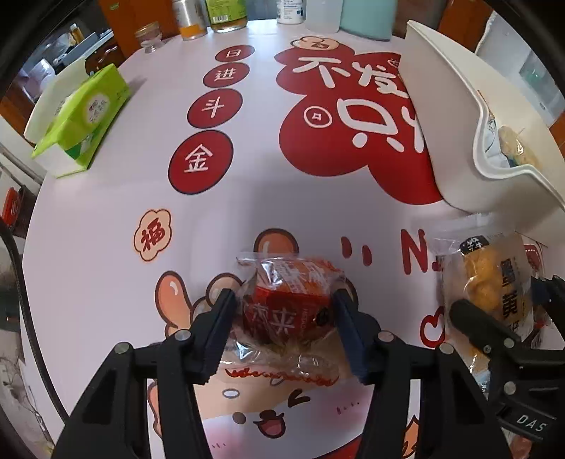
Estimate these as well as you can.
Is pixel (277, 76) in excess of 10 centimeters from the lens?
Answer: Yep.
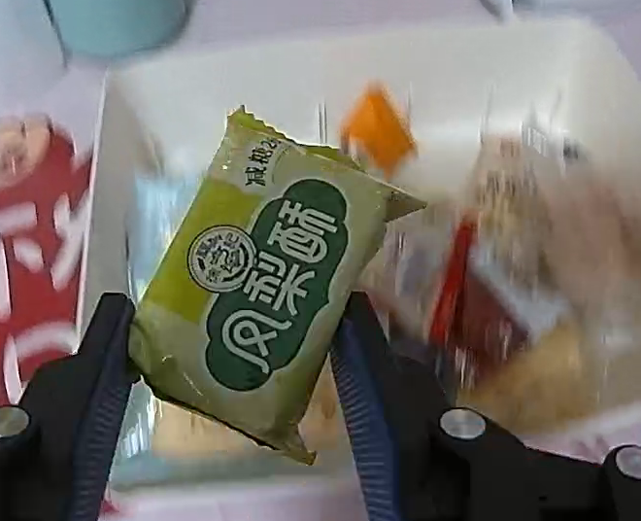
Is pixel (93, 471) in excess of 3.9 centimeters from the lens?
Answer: Yep.
